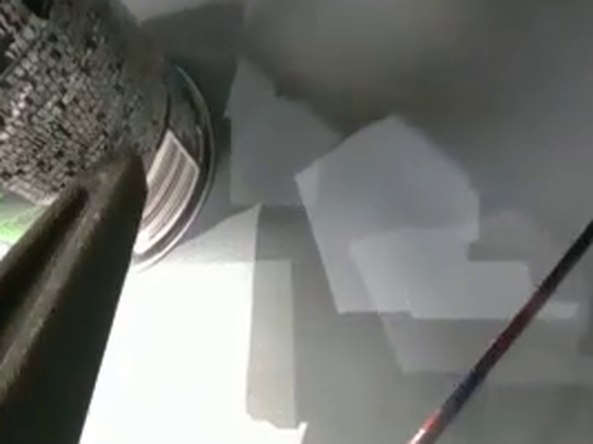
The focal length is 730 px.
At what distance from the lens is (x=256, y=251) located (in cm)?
19.5

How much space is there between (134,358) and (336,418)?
53mm

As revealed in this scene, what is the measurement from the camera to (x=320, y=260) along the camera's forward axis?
19.3 cm

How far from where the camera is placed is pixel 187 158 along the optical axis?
0.179m

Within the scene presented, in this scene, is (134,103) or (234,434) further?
(234,434)

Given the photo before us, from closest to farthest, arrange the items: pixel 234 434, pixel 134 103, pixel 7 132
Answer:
pixel 7 132
pixel 134 103
pixel 234 434

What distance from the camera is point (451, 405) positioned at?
18.1cm

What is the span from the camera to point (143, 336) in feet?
0.630

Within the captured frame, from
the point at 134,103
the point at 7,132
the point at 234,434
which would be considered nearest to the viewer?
the point at 7,132

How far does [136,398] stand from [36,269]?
3.98 inches

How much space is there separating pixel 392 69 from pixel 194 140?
0.061m

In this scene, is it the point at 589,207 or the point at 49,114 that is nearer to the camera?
the point at 49,114

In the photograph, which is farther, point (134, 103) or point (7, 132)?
point (134, 103)

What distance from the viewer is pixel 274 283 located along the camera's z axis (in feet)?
0.632

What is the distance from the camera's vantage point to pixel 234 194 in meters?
0.200

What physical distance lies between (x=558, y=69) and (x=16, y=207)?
14.9 centimetres

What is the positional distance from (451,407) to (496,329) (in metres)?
0.023

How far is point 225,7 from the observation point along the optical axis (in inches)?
8.47

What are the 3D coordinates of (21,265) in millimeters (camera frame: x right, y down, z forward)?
(-34, 5, 94)

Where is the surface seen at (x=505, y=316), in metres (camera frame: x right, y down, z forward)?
(0.055, 0.025, 0.185)

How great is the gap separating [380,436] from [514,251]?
0.059 metres

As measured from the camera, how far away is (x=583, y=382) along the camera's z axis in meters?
0.179

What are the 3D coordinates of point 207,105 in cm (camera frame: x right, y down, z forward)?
(-2.4, -3.3, 20.7)
